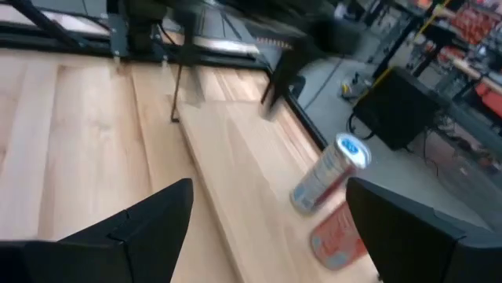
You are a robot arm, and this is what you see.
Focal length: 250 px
Please estimate how far the can seen at 346,156 lies ahead of the gripper tips along its pointing axis. Use millimeters. Just the number.
196

Is the can seen at 346,156 found on the right side of the jaws from the camera's view? Write 1 for yes and 0 for no.
1

